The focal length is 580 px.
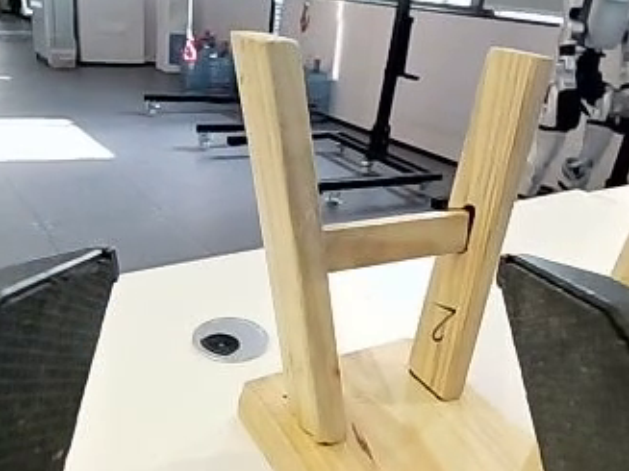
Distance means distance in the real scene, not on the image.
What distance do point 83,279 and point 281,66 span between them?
14.6cm

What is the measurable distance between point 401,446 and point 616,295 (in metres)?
0.26

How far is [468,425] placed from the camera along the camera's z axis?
332 mm

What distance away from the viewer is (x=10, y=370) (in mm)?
69

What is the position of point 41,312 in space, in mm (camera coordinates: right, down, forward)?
(-35, 10, 77)

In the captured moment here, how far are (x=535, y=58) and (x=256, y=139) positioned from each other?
5.53 inches

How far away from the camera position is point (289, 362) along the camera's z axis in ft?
0.96

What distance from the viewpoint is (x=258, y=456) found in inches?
13.25

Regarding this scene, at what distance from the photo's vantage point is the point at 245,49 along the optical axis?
22.2cm

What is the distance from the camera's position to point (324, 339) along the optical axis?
0.898 ft

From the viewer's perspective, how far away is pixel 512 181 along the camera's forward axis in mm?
296

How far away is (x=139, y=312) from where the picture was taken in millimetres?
461

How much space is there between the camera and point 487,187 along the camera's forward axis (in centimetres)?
30.1

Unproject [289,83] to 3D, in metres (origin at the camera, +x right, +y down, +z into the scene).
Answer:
(-0.010, -0.058, 0.218)

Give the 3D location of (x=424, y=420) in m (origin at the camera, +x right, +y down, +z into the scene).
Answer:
(0.062, 0.104, 0.332)
